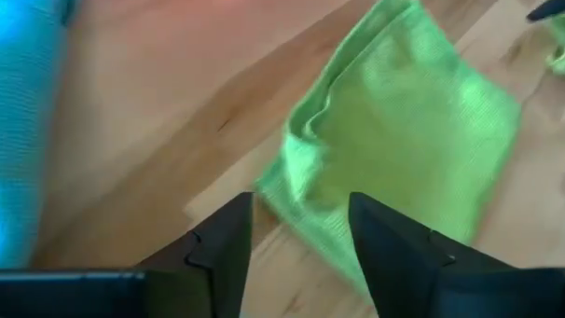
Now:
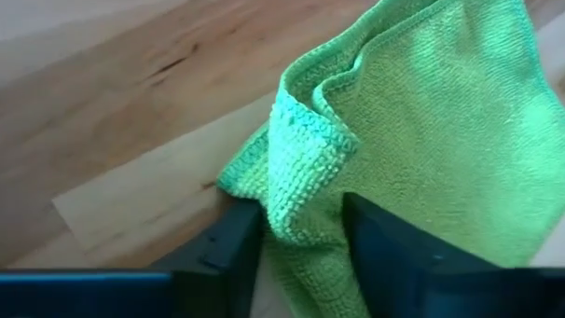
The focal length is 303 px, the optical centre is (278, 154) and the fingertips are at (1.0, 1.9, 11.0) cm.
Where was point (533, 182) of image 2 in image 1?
[477, 142]
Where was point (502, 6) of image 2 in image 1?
[420, 28]
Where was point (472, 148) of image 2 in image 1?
[423, 131]
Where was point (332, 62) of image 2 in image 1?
[312, 105]
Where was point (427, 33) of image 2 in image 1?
[370, 63]
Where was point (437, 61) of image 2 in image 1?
[382, 79]
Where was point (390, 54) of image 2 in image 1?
[348, 86]
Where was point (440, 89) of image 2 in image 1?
[388, 97]
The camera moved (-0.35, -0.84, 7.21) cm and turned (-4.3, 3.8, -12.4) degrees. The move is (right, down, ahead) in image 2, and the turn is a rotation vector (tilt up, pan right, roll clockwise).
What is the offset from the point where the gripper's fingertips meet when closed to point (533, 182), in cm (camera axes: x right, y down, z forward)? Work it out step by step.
Match in image 1: (477, 142)
Lens distortion: small
Corrected for the turn = (477, 142) rotated by (4.3, -3.8, 12.4) degrees = (450, 160)
Disparity in x = 450 - 533 = -83 px
Pixels from centre = 450 - 278 = 172 px
Depth = (focal length · move right - pixels from centre · move ahead) / disparity = (303 · (-0.35) - 172 · 7.21) / (-83) = (-106.05 - 1240.12) / (-83) = -1346.17 / (-83) = 16.2 cm
Right of the camera ≈ 13.8 cm
Down from the camera ≈ 1.5 cm
Offset = (right, down, depth) - fingertips = (13.8, 1.5, 16.2) - (1.0, 1.9, 11.0) = (12.8, -0.4, 5.2) cm
Would the fingertips close on that exact spot? no
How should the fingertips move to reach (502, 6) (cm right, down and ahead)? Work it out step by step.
Match in image 1: (420, 28)
Lens distortion: small
Corrected for the turn = (420, 28) rotated by (4.3, -3.8, 12.4) degrees = (426, 37)
Disparity in x = 426 - 502 = -76 px
Pixels from centre = 426 - 278 = 148 px
Depth = (focal length · move right - pixels from centre · move ahead) / disparity = (303 · (-0.35) - 148 · 7.21) / (-76) = (-106.05 - 1067.08) / (-76) = -1173.13 / (-76) = 15.4 cm
Right of the camera ≈ 11.6 cm
Down from the camera ≈ -7.7 cm
Offset = (right, down, depth) - fingertips = (11.6, -7.7, 15.4) - (1.0, 1.9, 11.0) = (10.6, -9.6, 4.4) cm
Would the fingertips close on that exact spot? no
